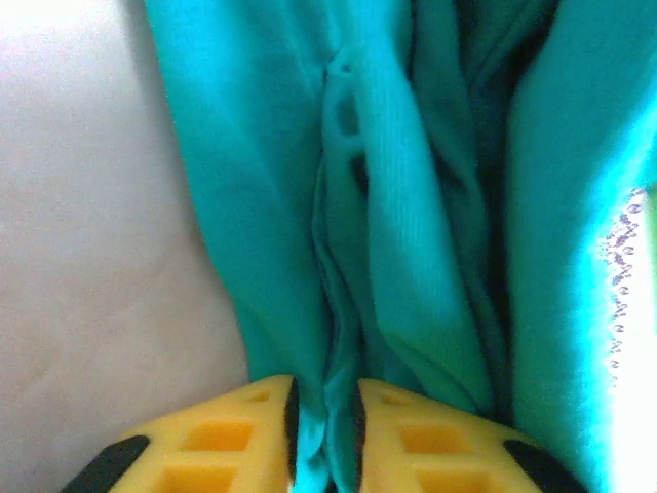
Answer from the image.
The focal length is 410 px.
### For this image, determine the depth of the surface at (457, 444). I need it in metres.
Approximately 0.067 metres.

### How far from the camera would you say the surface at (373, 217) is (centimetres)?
Approximately 6.9 centimetres.

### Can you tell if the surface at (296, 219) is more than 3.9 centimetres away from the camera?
Yep.

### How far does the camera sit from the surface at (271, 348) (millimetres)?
Approximately 86 millimetres.

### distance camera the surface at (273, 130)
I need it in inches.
Approximately 3.0 inches.

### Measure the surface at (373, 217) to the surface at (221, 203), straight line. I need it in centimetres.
Approximately 2.7 centimetres.

